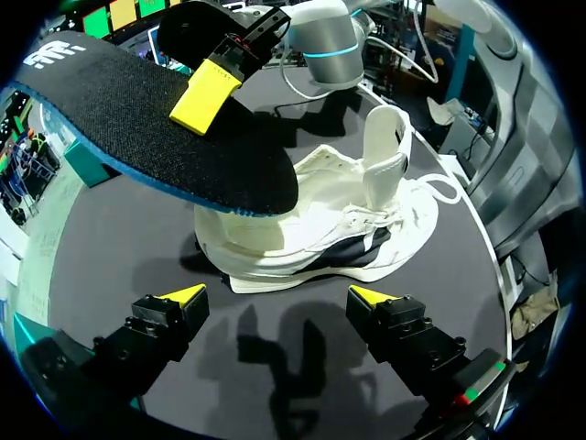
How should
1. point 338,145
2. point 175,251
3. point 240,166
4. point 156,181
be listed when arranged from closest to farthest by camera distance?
point 156,181 < point 240,166 < point 175,251 < point 338,145

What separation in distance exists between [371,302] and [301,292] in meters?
0.13

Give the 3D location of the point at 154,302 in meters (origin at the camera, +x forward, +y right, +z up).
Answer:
(0.061, -0.055, -0.034)

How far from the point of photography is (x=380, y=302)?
3.01 inches

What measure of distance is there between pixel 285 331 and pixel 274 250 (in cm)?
10.4

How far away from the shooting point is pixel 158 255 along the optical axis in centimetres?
22.9

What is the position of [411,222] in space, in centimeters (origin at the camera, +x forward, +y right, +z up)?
(17.7, 13.4, -0.3)

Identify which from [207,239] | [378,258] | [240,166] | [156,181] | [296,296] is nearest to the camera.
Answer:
[156,181]

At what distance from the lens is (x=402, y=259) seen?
0.626 feet

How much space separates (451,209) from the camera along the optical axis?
267 millimetres

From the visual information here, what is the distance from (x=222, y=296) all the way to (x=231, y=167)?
167mm

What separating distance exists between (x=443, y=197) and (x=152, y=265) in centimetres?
50.7

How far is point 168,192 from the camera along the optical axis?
0.06 meters

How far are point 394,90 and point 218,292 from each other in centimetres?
344.3

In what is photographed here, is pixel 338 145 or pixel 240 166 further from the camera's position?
pixel 338 145

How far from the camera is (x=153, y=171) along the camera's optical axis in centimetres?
5.7

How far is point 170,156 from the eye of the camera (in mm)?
65

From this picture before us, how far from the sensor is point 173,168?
65 millimetres

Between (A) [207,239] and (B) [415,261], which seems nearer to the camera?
(A) [207,239]

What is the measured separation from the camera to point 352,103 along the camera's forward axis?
18.47 inches

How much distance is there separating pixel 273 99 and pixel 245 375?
59.6 centimetres

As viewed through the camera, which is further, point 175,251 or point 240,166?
point 175,251

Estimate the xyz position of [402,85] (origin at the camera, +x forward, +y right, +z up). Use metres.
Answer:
(2.271, 1.972, 2.279)
